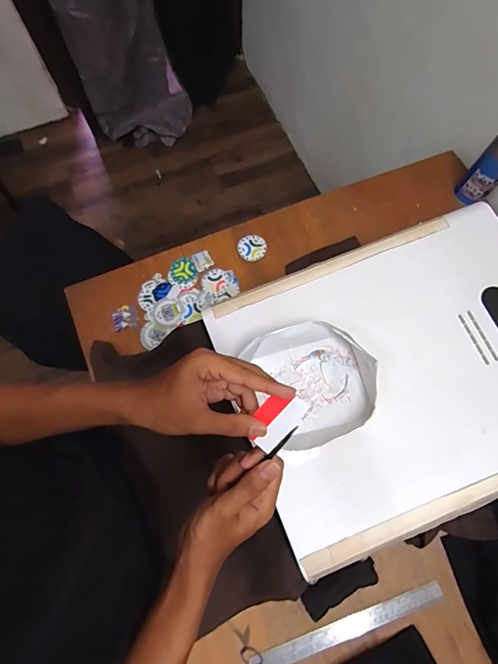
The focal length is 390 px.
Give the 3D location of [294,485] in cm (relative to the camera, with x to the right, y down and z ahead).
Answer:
(6.2, 20.8, 52.8)

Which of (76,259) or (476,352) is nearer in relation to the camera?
(476,352)

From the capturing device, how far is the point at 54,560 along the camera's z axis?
33.1 centimetres

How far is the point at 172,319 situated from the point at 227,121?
59.42 inches

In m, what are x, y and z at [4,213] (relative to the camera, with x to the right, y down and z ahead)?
(-0.916, -0.442, 1.459)

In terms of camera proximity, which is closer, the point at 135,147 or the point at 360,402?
the point at 360,402

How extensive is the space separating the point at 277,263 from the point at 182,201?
3.653 ft

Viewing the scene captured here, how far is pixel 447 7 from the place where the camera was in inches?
63.99

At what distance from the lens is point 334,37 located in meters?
1.762

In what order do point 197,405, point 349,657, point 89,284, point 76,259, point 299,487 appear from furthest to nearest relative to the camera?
1. point 76,259
2. point 89,284
3. point 349,657
4. point 299,487
5. point 197,405

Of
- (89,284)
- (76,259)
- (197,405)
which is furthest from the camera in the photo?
(76,259)

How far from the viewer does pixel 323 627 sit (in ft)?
2.029

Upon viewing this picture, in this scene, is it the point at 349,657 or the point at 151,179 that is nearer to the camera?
the point at 349,657

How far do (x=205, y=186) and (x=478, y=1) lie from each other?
4.461ft

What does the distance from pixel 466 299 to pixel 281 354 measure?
298mm

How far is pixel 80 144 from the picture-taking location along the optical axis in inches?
72.41

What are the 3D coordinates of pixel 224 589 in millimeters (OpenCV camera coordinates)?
(-38, 407, 616)

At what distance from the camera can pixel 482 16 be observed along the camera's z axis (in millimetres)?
1639

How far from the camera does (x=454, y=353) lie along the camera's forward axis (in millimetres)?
575

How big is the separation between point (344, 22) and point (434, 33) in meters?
0.389

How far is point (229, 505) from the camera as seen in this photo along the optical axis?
35.8cm

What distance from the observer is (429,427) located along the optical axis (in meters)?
0.546

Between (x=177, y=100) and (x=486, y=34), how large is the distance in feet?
4.604
